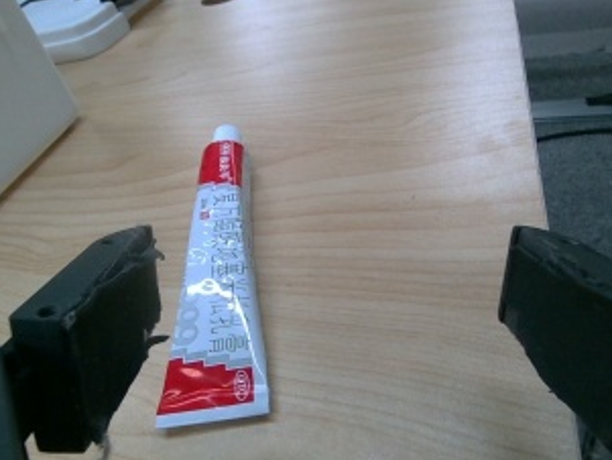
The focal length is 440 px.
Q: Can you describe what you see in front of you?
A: A red and white tube with a white cap and Chinese characters lies on a light wood-grain table, between two dark gripper fingers. Parts of some pale objects show at the upper left, and a grey floor area with a dark cable is visible to the right.
Q: What's the depth of the tube seen at (218,277) in this frame?
A: 14.9 cm from the camera.
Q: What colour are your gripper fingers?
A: Black or very dark grey
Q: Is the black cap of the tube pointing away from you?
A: It points away, but the cap is white.
Q: From the viewpoint of this shot, is the point at (234,271) under 6 cm away?
A: no
